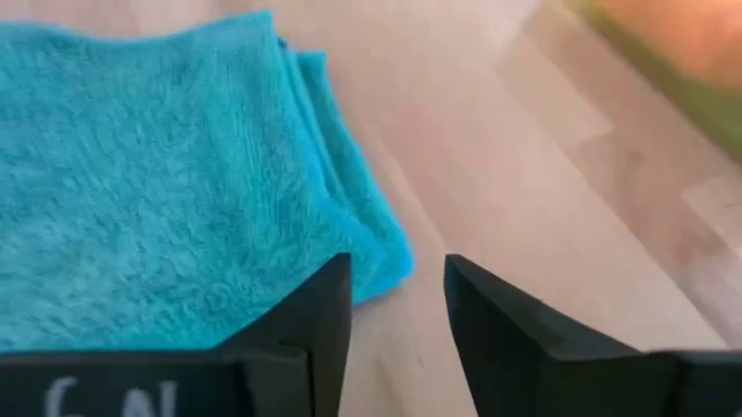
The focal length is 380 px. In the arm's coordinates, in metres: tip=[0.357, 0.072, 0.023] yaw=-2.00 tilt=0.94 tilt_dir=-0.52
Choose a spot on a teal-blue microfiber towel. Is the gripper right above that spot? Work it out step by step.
Teal-blue microfiber towel: at (189, 189)
Where the gripper would land: (388, 314)
Gap right in the picture ≈ -0.079 m
Gap up in the picture ≈ 0.041 m
Picture right, in the arm's axes = (cos(yaw), sin(yaw)) = (cos(-2.00), sin(-2.00)) = (-0.416, -0.909)
Picture up, in the arm's axes = (-sin(yaw), cos(yaw)) = (0.909, -0.416)
Move = gap right * picture right + gap up * picture up = -0.079 * (-0.416, -0.909) + 0.041 * (0.909, -0.416) = (0.070, 0.055) m
New position = tip + move = (0.357, 0.072) + (0.070, 0.055) = (0.427, 0.127) m
Length of the move = sqrt(0.070^2 + 0.055^2) = 0.089 m
Lined up (within 0.02 m)? 0.089 >= 0.02, so no
